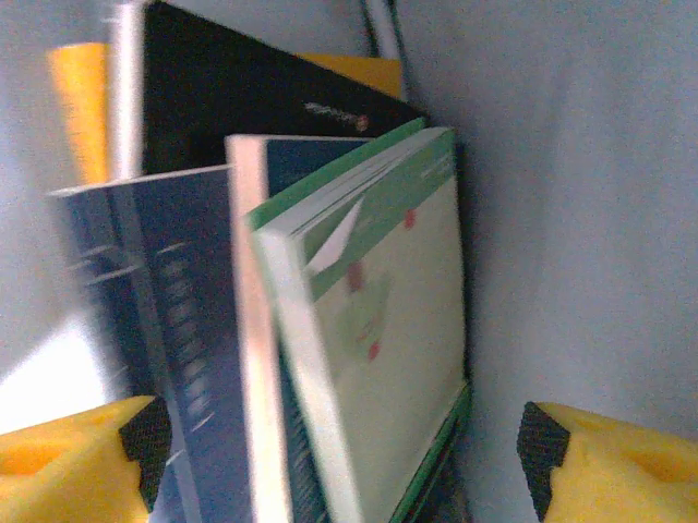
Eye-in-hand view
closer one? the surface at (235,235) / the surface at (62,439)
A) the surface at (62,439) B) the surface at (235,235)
A)

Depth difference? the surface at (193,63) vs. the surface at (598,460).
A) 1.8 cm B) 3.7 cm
B)

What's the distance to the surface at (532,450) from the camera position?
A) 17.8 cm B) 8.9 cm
B)

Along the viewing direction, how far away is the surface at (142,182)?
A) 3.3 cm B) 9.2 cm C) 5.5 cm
B)

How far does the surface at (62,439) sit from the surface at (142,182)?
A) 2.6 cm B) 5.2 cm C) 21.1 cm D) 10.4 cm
B)

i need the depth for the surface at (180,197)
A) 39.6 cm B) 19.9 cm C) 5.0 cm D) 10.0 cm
D)

